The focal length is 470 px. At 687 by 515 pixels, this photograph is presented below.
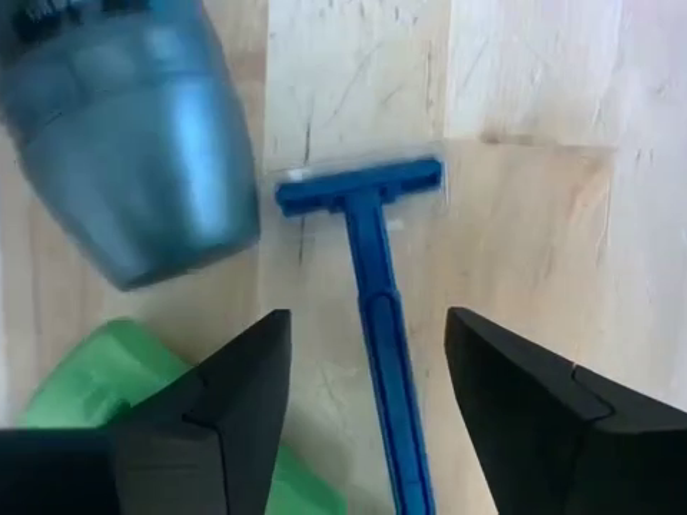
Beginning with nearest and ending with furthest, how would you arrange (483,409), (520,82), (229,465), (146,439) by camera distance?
(146,439) < (229,465) < (483,409) < (520,82)

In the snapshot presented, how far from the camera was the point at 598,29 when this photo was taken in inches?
4.43

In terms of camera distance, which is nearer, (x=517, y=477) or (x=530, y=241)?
(x=517, y=477)

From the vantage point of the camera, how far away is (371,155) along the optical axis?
117 millimetres

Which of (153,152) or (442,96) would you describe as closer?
(153,152)

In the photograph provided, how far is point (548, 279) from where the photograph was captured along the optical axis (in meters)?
0.12

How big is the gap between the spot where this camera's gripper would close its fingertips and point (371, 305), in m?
0.007

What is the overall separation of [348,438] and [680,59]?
0.13 metres

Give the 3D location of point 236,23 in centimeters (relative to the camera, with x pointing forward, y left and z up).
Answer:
(11.5, 2.7, 5.8)

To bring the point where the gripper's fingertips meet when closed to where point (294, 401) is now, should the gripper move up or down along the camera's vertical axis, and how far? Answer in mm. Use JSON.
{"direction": "down", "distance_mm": 20}

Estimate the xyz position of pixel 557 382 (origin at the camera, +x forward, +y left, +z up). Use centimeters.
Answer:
(7.0, -3.2, -1.9)

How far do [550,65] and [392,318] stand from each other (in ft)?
0.24

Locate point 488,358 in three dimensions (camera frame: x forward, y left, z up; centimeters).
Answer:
(8.4, -2.6, -1.8)

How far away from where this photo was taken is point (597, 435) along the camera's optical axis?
0.06m

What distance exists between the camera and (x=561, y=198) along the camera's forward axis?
11.7 centimetres

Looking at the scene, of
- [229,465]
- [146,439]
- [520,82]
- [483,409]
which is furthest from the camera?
[520,82]

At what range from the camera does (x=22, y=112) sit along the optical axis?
8.1 cm

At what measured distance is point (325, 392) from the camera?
0.12 m

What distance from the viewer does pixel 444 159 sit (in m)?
0.12

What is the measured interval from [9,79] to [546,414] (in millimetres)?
104

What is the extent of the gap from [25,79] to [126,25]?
21 millimetres

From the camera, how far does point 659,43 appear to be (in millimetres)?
113

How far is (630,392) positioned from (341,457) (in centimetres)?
8.0

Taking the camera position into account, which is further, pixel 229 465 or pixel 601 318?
pixel 601 318

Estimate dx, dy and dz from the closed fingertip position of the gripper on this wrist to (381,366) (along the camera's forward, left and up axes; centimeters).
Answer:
(0.4, -0.1, -0.8)

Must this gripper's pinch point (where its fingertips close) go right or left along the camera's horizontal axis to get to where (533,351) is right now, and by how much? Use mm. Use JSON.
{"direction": "right", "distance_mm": 25}

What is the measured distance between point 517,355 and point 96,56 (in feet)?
0.28
